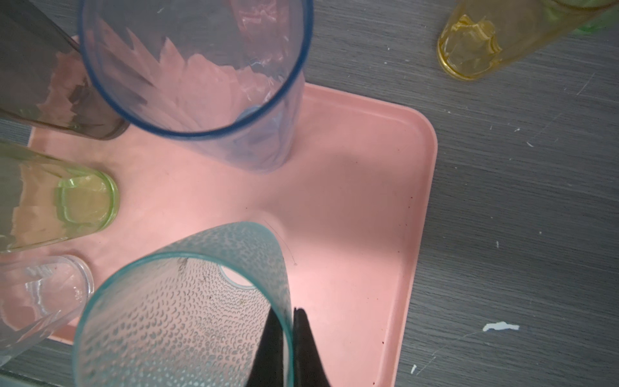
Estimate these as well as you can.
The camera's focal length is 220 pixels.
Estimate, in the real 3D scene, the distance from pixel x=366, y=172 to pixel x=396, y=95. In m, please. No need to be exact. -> around 0.08m
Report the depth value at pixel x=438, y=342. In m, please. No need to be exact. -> around 0.20m
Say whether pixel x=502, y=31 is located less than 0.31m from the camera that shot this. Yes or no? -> yes
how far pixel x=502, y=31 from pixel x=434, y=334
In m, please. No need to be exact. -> around 0.24m
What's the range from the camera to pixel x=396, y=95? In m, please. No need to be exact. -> around 0.21m
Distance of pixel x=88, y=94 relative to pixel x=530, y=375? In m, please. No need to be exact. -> around 0.44m
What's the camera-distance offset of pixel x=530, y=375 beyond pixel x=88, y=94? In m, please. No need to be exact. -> around 0.03m
